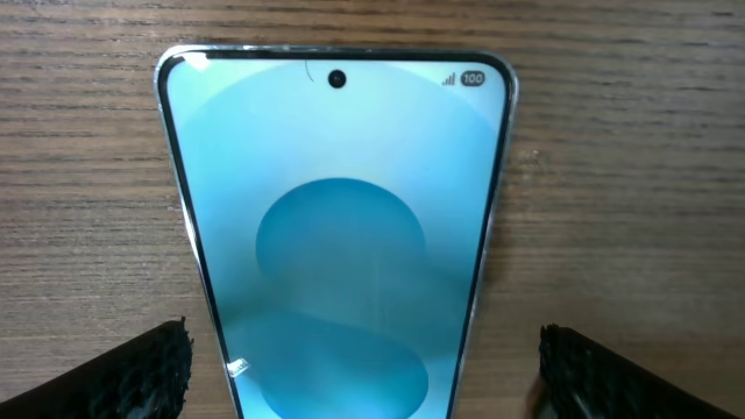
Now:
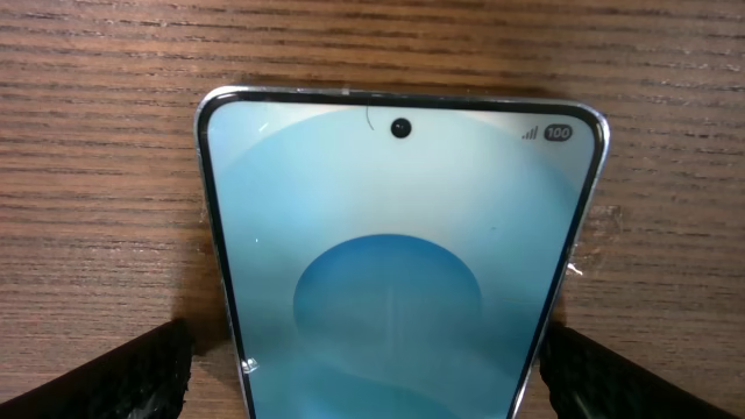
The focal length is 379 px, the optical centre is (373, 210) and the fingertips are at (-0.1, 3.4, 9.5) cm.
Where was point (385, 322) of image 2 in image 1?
[341, 261]
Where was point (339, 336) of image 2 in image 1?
[299, 278]
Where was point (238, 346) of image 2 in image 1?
[211, 302]
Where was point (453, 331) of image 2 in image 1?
[403, 268]
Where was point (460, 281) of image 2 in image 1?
[403, 219]
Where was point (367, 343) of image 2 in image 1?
[326, 283]
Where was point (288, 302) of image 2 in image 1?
[251, 247]
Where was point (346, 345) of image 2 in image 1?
[306, 286]
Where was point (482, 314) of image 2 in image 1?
[426, 250]
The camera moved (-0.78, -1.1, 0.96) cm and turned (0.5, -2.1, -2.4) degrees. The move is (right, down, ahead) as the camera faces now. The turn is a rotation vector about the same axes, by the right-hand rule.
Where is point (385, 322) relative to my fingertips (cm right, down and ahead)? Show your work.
In image 1: (341, 261)
Lens distortion: small
Without the rotation = (341, 261) rotated by (-0.5, 2.1, 2.4) degrees = (353, 263)
Disparity in y = 263 - 322 = -59 px
Pixels from centre = 263 - 210 = 53 px
Depth = (focal length · move down - pixels from centre · move ahead) / disparity = (379 · (-1.1) - 53 · 0.96) / (-59) = (-416.9 - 50.88) / (-59) = -467.78 / (-59) = 7.9 cm
Right of the camera = (x - centre x) · depth / focal length = (385 - 373) · 7.9 / 379 = 0.3 cm
Down from the camera = (y - centre y) · depth / focal length = (322 - 210) · 7.9 / 379 = 2.3 cm
From the fingertips = (right, down, depth) - fingertips = (0.3, 2.3, 7.9) - (-0.1, 3.4, 9.5) = (0.4, -1.1, -1.6) cm
Between the fingers? maybe
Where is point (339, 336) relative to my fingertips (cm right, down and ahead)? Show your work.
In image 1: (299, 278)
Lens distortion: small
Without the rotation = (299, 278) rotated by (-0.5, 2.1, 2.4) degrees = (310, 278)
Disparity in y = 278 - 336 = -58 px
Pixels from centre = 278 - 210 = 68 px
Depth = (focal length · move down - pixels from centre · move ahead) / disparity = (379 · (-1.1) - 68 · 0.96) / (-58) = (-416.9 - 65.28) / (-58) = -482.18 / (-58) = 8.3 cm
Right of the camera = (x - centre x) · depth / focal length = (339 - 373) · 8.3 / 379 = -0.7 cm
Down from the camera = (y - centre y) · depth / focal length = (336 - 210) · 8.3 / 379 = 2.8 cm
From the fingertips = (right, down, depth) - fingertips = (-0.7, 2.8, 8.3) - (-0.1, 3.4, 9.5) = (-0.6, -0.6, -1.2) cm
Between the fingers? maybe
